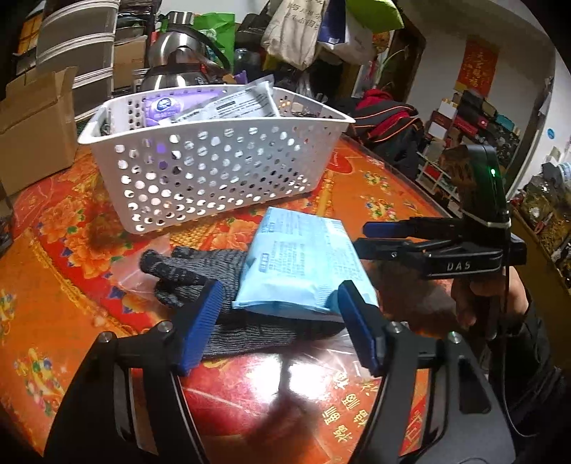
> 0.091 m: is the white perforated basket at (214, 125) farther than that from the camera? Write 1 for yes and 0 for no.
1
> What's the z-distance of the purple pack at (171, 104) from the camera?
From where the picture was taken, the purple pack at (171, 104) is about 0.257 m away.
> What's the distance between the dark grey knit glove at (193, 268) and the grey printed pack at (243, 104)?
The actual distance between the dark grey knit glove at (193, 268) and the grey printed pack at (243, 104) is close to 0.227 m.
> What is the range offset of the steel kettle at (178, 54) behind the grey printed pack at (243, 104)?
The distance from the camera to the steel kettle at (178, 54) exceeds that to the grey printed pack at (243, 104) by 0.051 m.
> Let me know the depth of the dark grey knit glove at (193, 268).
The image puts the dark grey knit glove at (193, 268) at a depth of 0.158 m.
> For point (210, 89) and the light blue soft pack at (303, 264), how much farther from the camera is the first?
The depth of point (210, 89) exceeds that of the light blue soft pack at (303, 264) by 0.140 m.
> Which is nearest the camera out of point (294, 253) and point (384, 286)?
Of point (294, 253) and point (384, 286), the lower depth value goes to point (294, 253).
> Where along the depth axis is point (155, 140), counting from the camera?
As far as I can tell, point (155, 140) is 0.154 m from the camera.
